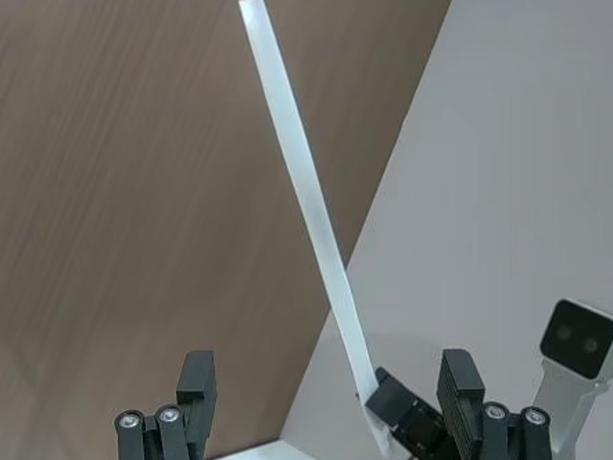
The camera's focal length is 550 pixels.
### What distance is the spot at pixel (493, 396) from the camera at? [meters]
0.772

### Let me know the depth of the spot at pixel (217, 198). [meters]
0.569

### How far away from the viewer does the spot at pixel (232, 381) sit? [meters]
0.724

### In this image, is the spot at pixel (534, 413) over 0.07 meters away from the camera?
yep

